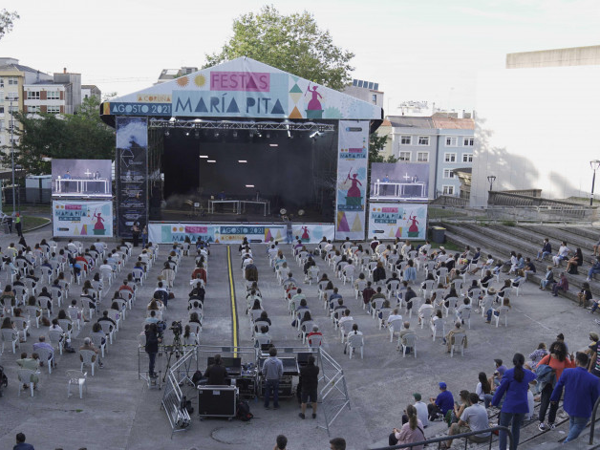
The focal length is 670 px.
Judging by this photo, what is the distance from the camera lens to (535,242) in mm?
26625

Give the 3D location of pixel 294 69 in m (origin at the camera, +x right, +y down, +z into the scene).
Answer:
(-0.41, -11.22, 48.11)

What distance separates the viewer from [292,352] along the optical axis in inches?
503

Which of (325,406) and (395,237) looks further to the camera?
(395,237)

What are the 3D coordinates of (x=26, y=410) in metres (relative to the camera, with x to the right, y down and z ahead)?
(-4.74, 3.22, 11.20)

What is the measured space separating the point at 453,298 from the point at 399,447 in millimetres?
11725

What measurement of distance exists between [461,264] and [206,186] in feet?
57.4

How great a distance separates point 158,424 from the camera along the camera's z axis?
1079 cm

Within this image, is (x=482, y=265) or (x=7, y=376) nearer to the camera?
(x=7, y=376)

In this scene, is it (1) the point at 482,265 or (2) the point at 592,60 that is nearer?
(1) the point at 482,265

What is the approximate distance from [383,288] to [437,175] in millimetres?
52650

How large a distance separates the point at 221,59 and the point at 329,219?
82.5 feet

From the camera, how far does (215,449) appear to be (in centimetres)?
985

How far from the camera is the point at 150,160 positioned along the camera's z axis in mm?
29931

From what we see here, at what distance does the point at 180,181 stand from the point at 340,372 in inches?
991

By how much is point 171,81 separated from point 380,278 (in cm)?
1280

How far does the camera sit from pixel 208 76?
90.2 feet

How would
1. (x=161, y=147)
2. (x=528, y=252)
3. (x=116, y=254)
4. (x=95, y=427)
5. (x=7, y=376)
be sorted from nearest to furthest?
(x=95, y=427) < (x=7, y=376) < (x=116, y=254) < (x=528, y=252) < (x=161, y=147)

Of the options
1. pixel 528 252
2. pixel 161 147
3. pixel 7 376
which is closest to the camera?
pixel 7 376

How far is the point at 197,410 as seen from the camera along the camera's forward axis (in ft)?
37.2

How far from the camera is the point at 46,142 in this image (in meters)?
41.9

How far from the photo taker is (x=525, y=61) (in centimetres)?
4059

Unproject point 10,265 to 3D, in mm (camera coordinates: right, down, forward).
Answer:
(-8787, 1218, 19538)
